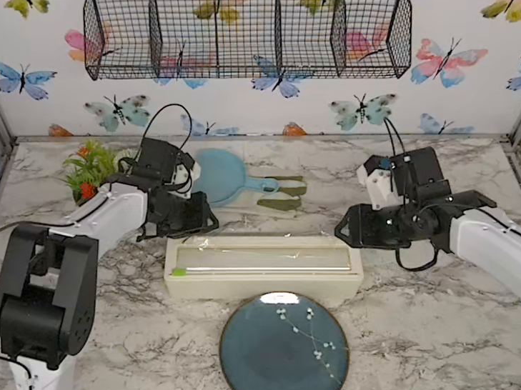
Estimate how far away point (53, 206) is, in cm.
111.3
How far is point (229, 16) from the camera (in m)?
0.990
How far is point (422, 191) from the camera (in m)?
0.725
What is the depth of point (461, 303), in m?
0.971
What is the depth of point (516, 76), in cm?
114.8
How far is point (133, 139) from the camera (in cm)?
124.8
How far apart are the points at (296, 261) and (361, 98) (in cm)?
44.7
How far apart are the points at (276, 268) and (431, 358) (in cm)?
29.9
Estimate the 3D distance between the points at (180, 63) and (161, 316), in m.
0.517
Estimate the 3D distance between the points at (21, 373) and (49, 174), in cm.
65.7
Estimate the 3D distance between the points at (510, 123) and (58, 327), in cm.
110.3
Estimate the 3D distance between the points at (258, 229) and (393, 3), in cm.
49.1
